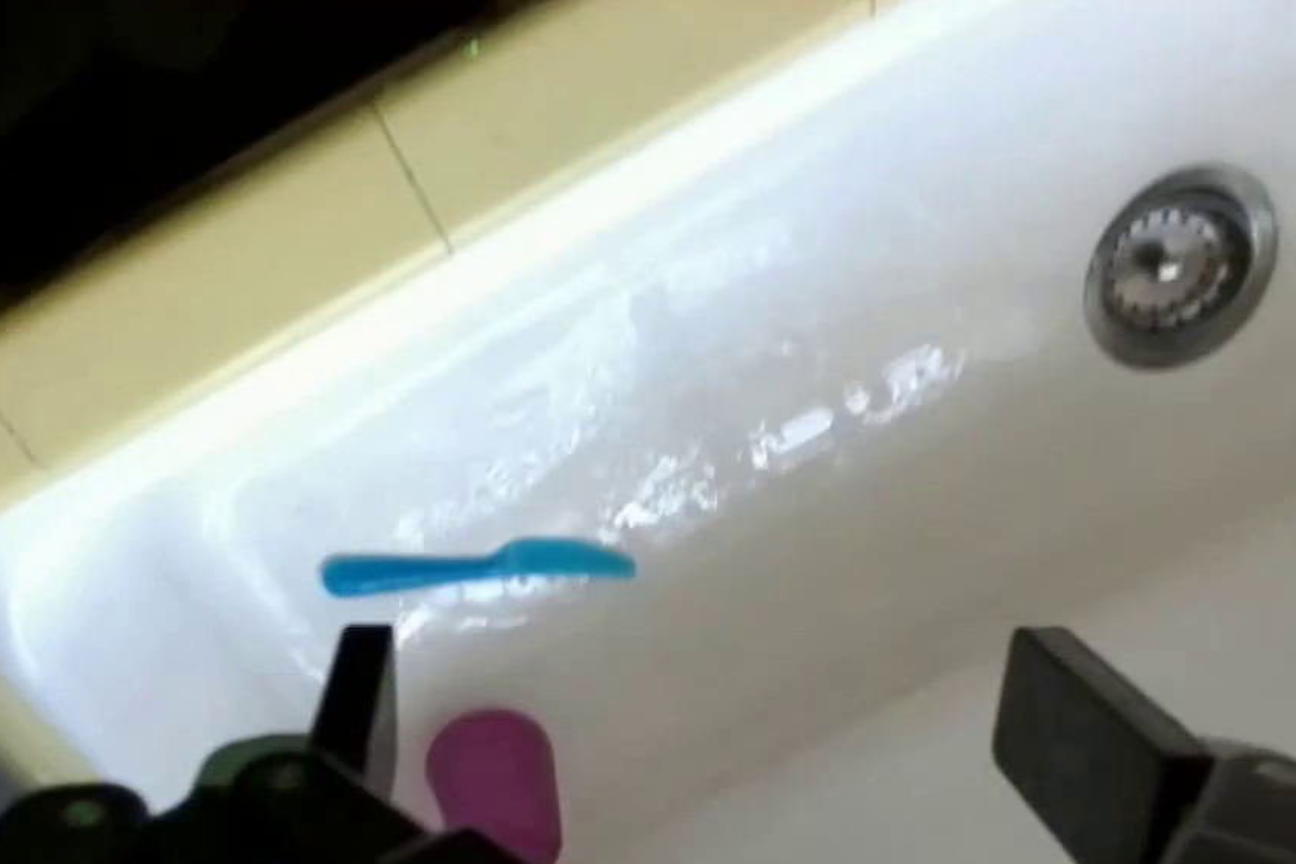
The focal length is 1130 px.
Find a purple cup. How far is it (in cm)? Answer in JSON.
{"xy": [496, 777], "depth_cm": 61.4}
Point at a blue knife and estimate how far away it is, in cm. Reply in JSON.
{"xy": [482, 568], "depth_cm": 62.1}
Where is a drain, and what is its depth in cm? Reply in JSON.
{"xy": [1181, 269], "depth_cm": 61.6}
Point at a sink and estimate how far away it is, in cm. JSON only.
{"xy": [874, 631], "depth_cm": 67.7}
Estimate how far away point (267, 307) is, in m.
0.367
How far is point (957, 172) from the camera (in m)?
0.567
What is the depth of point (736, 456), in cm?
61.7
